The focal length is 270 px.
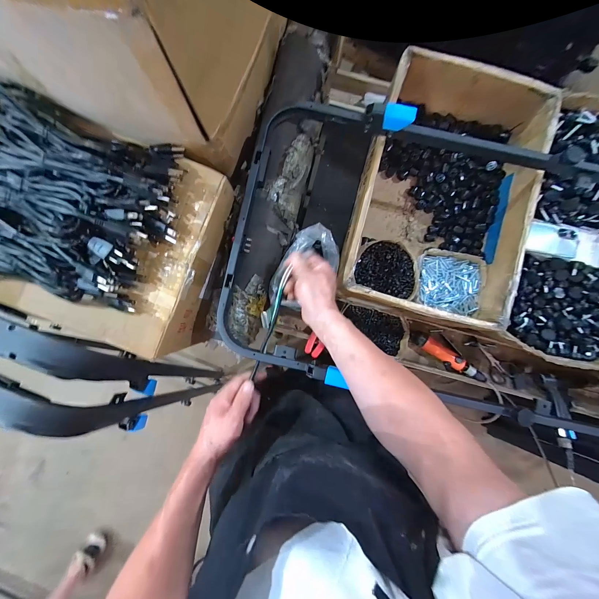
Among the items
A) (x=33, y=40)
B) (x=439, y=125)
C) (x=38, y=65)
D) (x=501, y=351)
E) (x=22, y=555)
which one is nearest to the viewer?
(x=33, y=40)

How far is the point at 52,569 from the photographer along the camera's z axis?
137.5cm

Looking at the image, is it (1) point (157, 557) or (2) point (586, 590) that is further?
(1) point (157, 557)

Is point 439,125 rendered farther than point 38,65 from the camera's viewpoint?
Yes

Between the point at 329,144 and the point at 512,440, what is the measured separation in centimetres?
128.0

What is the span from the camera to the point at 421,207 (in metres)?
0.735

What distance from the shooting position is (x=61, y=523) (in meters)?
1.417

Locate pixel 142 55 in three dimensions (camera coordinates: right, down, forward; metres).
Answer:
(-0.174, -0.271, 0.303)

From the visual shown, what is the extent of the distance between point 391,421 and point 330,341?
5.49 inches

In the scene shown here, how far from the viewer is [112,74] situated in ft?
1.118

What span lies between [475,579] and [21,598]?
2347 millimetres

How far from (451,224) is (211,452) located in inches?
29.29

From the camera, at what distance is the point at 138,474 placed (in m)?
1.497

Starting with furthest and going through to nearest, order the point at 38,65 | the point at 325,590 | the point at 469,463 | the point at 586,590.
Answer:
the point at 38,65 > the point at 469,463 > the point at 325,590 > the point at 586,590

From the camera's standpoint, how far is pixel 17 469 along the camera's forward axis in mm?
1379

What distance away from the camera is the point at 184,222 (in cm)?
47.2

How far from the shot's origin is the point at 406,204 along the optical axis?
2.408 ft

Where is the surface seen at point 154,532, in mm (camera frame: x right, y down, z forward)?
(-196, 314, 368)

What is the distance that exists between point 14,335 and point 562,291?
1.081 metres

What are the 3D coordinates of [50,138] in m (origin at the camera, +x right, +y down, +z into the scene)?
(-0.387, -0.250, 0.424)

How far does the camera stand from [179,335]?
52.3cm

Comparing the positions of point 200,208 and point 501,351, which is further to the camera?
point 501,351

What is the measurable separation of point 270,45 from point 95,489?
2014mm
